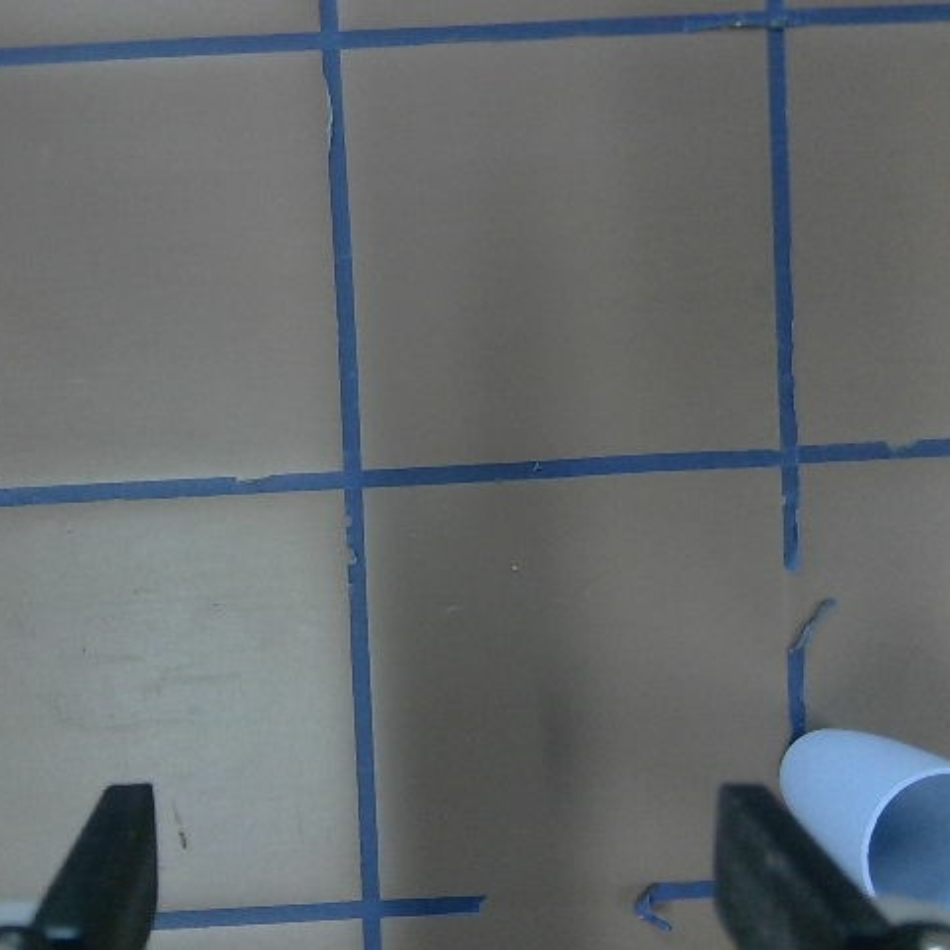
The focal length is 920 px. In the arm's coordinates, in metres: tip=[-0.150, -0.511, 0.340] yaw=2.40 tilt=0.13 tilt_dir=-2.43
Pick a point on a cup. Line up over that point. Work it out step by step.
Cup: pixel (903, 852)
Where the gripper would land: (376, 595)
Offset right in the image ~ 0.266 m
Offset up in the image ~ -0.133 m
Image right, in the arm's axes = (cos(yaw), sin(yaw)) = (cos(2.40), sin(2.40)) = (-0.737, 0.675)
Image up, in the arm's axes = (-sin(yaw), cos(yaw)) = (-0.675, -0.737)
Move = offset right * image right + offset up * image up = 0.266 * (-0.737, 0.675) + (-0.133) * (-0.675, -0.737) = (-0.106, 0.278) m
Target = tip + move = (-0.150, -0.511) + (-0.106, 0.278) = (-0.256, -0.233) m
Distance to move = sqrt((-0.106)**2 + 0.278**2) = 0.298 m
Lined up to begin with (within 0.02 m)? 0.298 >= 0.02, so no
